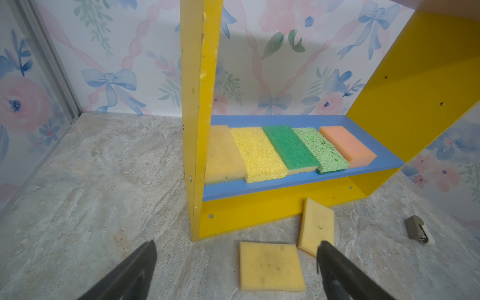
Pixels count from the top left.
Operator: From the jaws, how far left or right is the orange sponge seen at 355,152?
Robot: Right: 0.246 meters.
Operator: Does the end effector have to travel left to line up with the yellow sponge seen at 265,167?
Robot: No.
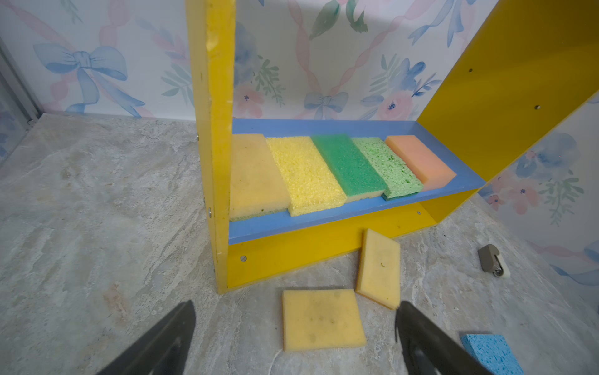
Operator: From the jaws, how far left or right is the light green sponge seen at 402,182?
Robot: Right: 0.161 meters.
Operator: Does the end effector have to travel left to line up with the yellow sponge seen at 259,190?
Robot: Yes.
